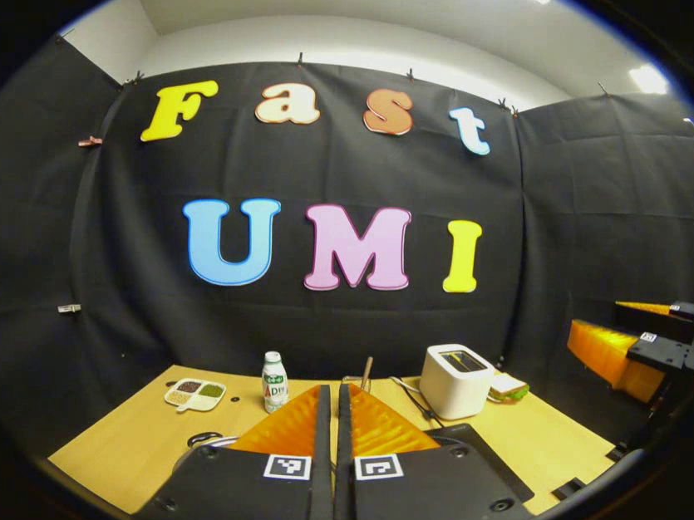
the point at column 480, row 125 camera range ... 36.3 in
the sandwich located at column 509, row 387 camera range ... 20.9 in
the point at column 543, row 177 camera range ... 34.7 in
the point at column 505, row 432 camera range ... 16.6 in
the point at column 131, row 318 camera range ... 28.4 in
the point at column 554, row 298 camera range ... 32.0 in
